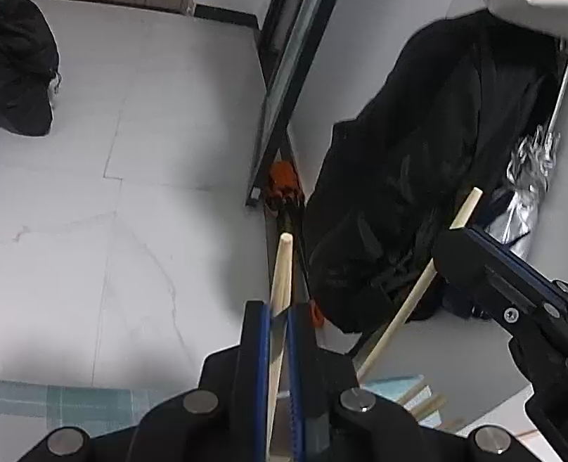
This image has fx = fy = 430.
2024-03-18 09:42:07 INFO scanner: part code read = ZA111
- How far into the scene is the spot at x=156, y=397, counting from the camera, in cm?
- 33.2 cm
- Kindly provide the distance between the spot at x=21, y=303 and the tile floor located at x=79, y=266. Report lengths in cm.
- 15.8 cm
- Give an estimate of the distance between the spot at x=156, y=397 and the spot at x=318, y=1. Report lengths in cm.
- 76.9 cm
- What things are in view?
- A black gripper, pale wooden sticks, a large black bag-like item, a crinkled silvery item, a checked cloth and a light floor are in view.
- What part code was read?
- ZA111
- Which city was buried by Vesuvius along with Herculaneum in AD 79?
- Pompeii
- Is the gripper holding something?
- Yes, a pale wooden stick is between its fingers.
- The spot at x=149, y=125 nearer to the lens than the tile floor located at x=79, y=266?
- No
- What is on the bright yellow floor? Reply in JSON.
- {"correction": "The floor is not bright yellow; it is whitish grey.", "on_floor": "a black item at the upper left"}
